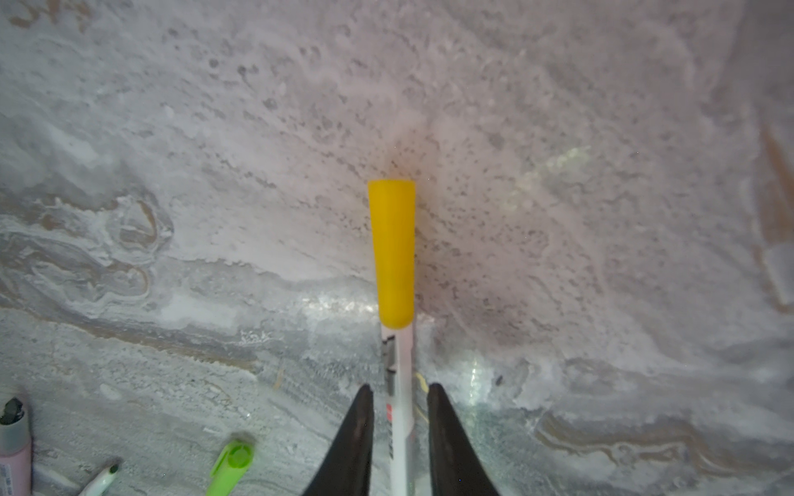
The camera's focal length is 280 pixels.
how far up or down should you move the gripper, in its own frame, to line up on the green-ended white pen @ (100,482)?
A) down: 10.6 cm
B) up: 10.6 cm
A
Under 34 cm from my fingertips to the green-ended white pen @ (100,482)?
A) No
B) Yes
B
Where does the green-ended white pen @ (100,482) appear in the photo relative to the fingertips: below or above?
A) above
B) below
B
